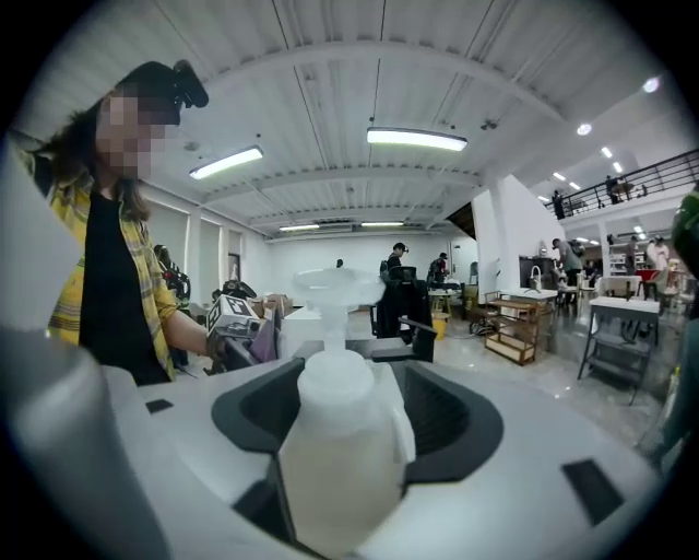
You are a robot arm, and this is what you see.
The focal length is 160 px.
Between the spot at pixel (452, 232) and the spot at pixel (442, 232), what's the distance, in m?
around 0.359 m
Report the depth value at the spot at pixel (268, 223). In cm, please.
around 445.1 cm
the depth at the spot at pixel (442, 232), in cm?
around 482.4 cm
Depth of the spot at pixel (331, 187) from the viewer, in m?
around 3.241 m
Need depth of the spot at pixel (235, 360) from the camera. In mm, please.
around 217 mm
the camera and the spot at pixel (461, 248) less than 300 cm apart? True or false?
false
